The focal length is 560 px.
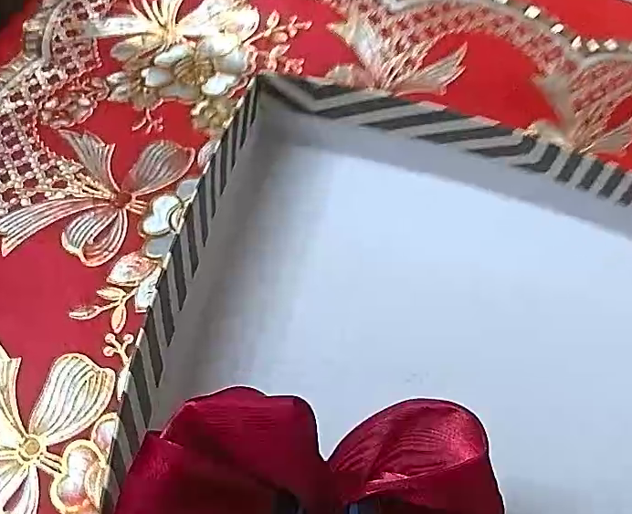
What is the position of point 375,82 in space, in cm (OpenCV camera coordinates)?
(2.9, -8.8, 27.3)

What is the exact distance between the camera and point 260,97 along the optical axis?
0.714 feet

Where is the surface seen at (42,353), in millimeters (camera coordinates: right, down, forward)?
(-95, 30, 177)

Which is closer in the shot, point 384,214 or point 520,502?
point 520,502

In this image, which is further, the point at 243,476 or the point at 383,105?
the point at 383,105

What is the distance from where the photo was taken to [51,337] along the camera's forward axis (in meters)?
0.181

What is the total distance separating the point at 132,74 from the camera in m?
0.263

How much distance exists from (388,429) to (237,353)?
3.04 inches

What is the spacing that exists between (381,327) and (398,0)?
0.192 metres

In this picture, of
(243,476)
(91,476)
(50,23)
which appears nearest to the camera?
(243,476)

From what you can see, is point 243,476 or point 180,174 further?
point 180,174

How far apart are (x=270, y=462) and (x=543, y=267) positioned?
6.29 inches

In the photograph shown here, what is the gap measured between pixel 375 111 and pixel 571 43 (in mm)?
157

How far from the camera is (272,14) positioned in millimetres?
282

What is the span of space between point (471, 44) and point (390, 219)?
12.9 cm

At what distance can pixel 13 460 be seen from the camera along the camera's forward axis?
0.155 meters

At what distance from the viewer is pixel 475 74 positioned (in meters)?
0.278

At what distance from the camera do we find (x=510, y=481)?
0.169m

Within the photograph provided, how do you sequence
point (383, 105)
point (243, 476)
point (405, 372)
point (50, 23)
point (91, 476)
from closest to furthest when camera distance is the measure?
point (243, 476), point (91, 476), point (405, 372), point (383, 105), point (50, 23)

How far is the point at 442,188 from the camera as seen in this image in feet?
0.779

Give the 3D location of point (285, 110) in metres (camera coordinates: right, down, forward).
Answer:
(-0.012, -0.060, 0.226)

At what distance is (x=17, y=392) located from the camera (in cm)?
16.8

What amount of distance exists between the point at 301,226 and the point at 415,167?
5.9cm
